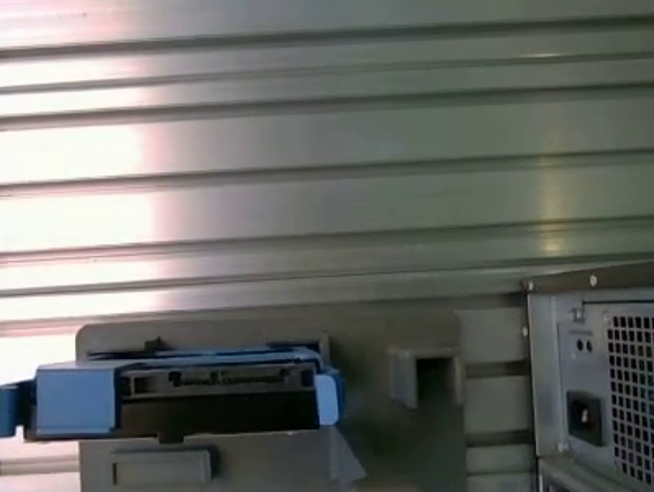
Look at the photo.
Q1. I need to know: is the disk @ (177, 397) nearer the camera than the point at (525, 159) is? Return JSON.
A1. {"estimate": true}

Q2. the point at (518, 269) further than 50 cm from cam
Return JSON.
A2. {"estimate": false}

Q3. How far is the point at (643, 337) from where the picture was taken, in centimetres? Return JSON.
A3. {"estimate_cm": 28.7}

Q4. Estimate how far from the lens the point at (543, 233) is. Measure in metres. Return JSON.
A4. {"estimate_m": 0.389}

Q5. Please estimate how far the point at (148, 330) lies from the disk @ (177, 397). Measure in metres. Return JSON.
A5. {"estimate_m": 0.155}

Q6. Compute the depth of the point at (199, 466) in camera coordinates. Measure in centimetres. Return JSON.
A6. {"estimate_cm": 34.1}

